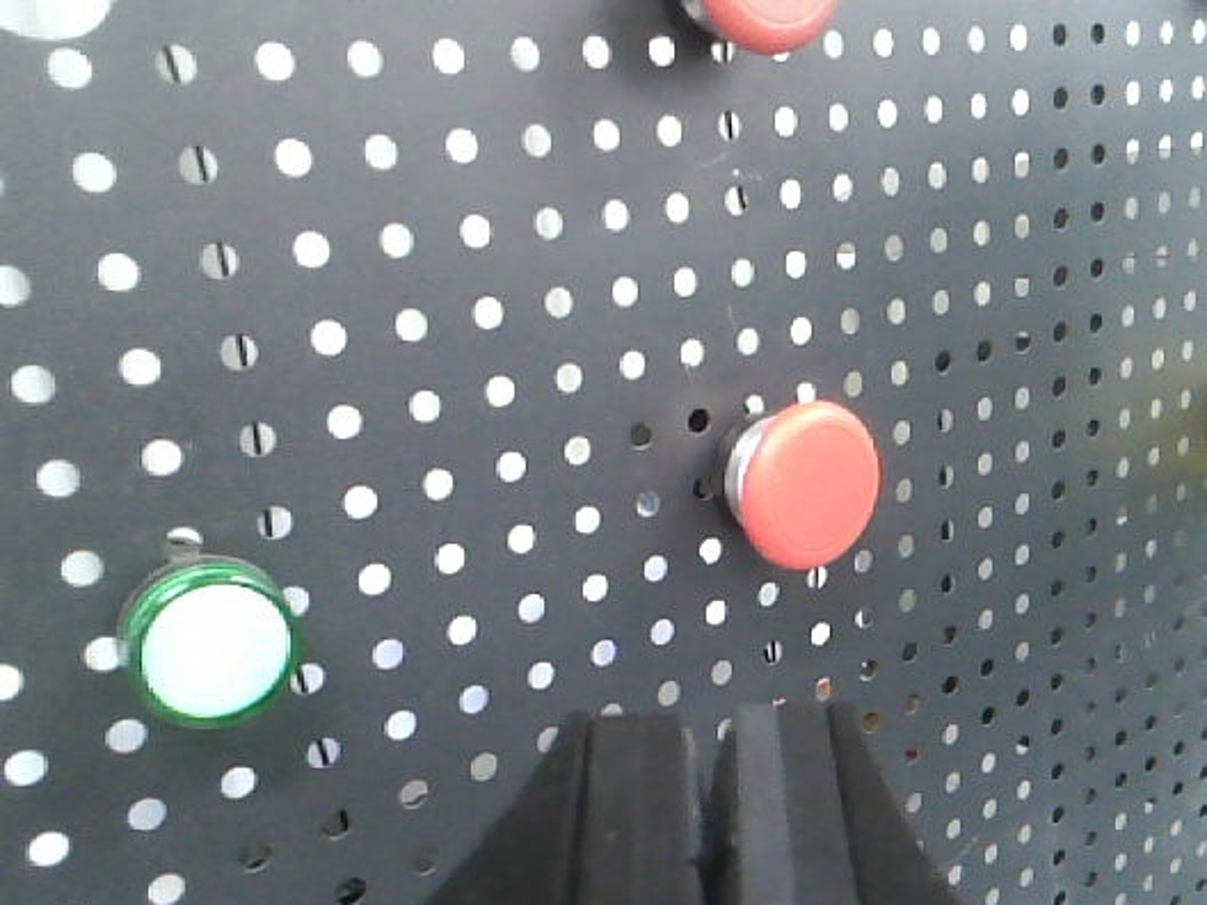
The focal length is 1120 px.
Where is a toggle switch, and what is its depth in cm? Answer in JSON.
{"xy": [206, 629], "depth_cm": 20.3}
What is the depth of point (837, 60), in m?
0.27
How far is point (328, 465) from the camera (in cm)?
22.2
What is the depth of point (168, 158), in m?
0.20
